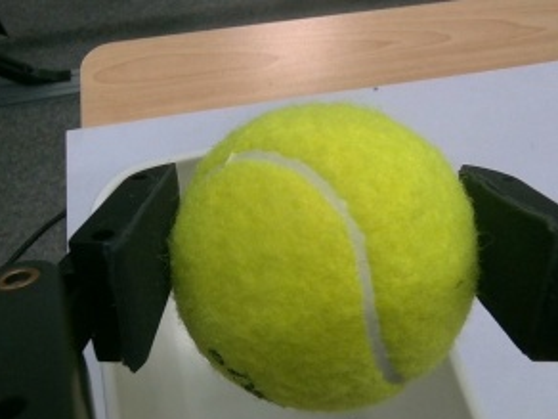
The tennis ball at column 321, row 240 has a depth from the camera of 8 cm.
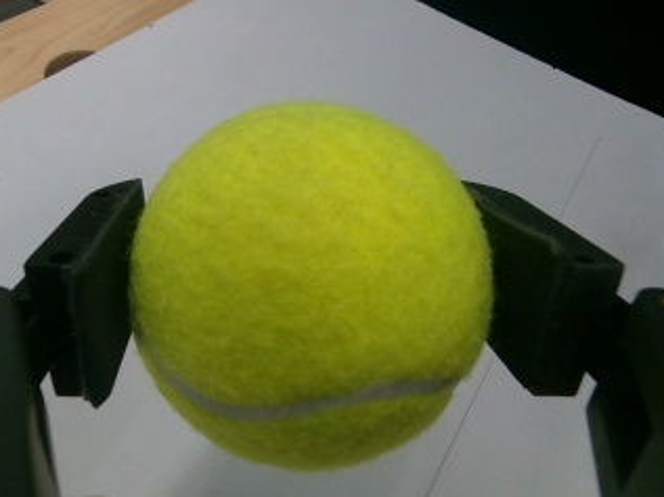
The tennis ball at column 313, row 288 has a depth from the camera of 7 cm.
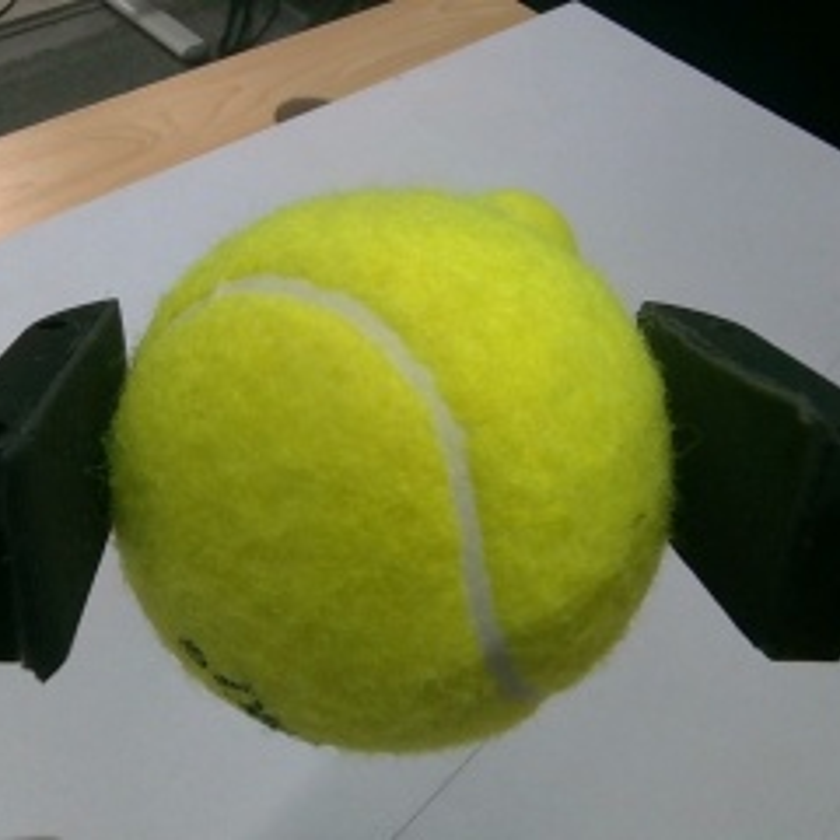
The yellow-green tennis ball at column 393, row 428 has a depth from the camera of 7 cm.
